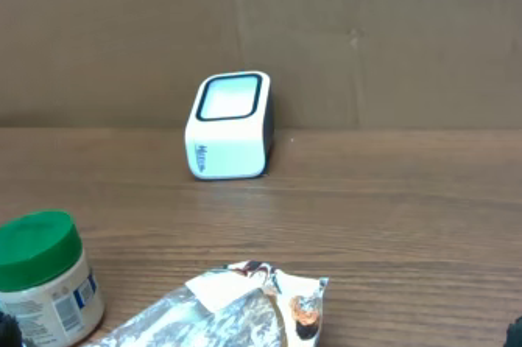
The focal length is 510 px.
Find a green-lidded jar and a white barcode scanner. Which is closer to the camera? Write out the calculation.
Green-lidded jar: at (31, 255), depth ≈ 32.8 cm
White barcode scanner: at (229, 125), depth ≈ 55.1 cm
Compare the depths: 32.8 < 55.1
Closer: green-lidded jar
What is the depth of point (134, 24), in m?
0.713
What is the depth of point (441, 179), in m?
0.498
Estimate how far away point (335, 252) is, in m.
0.419
